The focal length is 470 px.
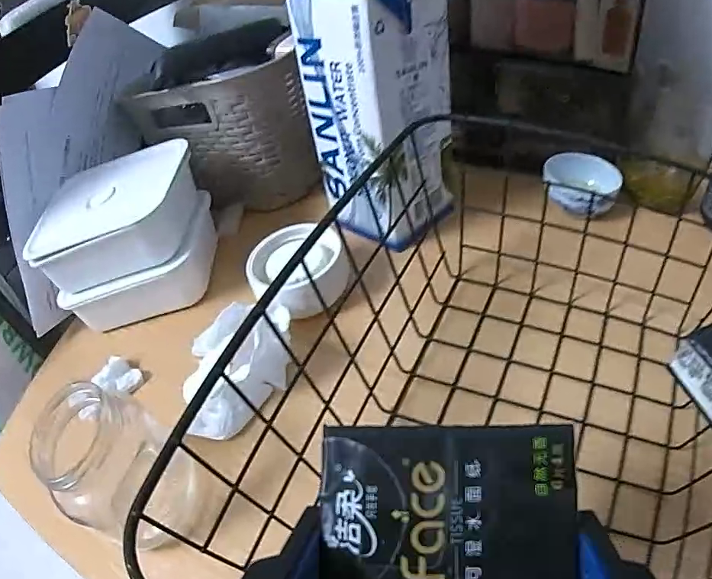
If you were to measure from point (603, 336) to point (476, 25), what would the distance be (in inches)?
10.51

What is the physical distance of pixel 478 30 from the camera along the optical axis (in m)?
0.338

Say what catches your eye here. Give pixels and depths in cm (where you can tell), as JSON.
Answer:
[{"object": "black Face tissue pack", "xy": [448, 519], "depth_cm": 9.2}, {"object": "water carton", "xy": [375, 103]}, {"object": "glass jar", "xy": [85, 454]}, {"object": "black wire basket", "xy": [375, 158]}, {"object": "small bowl", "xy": [581, 179]}]

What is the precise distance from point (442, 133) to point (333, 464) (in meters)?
0.277

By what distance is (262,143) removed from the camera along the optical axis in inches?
14.65

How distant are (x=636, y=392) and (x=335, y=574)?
0.740 ft

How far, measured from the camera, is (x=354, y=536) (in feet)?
0.310

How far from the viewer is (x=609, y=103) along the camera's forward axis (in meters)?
0.324

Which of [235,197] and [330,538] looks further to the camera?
[235,197]

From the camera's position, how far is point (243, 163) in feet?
1.270

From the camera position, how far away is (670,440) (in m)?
0.212

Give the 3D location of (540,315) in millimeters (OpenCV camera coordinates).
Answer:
(120, 15, 291)

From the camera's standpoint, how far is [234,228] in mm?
416

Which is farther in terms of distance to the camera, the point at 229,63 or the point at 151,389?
the point at 229,63

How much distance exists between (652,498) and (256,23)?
456mm

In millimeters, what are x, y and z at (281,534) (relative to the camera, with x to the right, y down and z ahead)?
(-45, 127, 225)

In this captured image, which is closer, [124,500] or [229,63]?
[124,500]

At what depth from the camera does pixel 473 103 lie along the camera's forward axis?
38.7 cm
